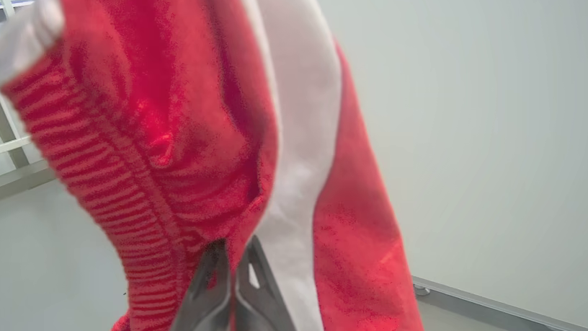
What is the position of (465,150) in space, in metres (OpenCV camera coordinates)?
(0.268, -0.023, 0.628)

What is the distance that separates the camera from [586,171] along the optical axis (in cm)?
55.1

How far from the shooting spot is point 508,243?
0.643m

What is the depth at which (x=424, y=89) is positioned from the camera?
0.626 m

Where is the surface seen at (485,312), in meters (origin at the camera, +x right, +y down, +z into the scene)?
(0.345, 0.271, 0.706)

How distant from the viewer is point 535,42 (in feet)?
1.743

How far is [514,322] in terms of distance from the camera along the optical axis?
2.241ft

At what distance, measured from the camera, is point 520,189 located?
60.4 cm

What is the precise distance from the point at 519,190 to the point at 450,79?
0.198 m

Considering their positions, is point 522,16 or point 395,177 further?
point 395,177

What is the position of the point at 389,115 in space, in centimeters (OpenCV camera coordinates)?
(16.3, -8.6, 67.3)

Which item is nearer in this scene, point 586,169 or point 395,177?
point 586,169

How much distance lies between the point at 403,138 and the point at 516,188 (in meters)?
0.182

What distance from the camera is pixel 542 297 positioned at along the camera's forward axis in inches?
25.25

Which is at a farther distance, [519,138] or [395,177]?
[395,177]

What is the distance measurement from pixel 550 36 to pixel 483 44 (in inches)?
2.92

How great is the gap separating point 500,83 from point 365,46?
0.208 metres

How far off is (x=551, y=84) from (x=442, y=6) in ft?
0.590

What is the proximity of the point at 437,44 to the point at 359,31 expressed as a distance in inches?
4.95

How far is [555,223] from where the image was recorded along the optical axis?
1.949 feet

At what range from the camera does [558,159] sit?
56.4 cm
